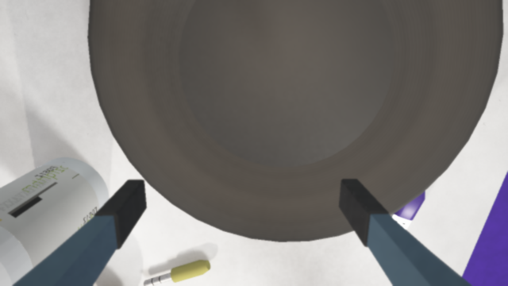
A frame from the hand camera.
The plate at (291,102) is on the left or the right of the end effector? right
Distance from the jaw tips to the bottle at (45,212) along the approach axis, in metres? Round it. 0.04 m
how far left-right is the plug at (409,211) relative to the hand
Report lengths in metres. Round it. right: 0.12 m
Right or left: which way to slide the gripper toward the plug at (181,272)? left
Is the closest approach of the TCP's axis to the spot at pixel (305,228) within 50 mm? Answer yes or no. no
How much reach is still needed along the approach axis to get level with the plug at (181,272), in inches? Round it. 4 in
